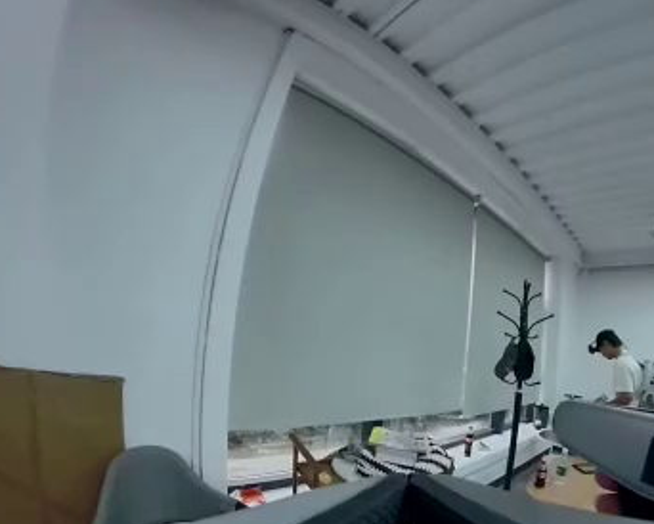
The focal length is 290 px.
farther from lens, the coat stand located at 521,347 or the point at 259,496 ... The coat stand located at 521,347
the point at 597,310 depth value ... 10 feet
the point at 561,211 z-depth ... 9 feet
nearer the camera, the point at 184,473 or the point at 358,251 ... The point at 184,473
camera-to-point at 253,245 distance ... 5 feet
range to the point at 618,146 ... 5 feet
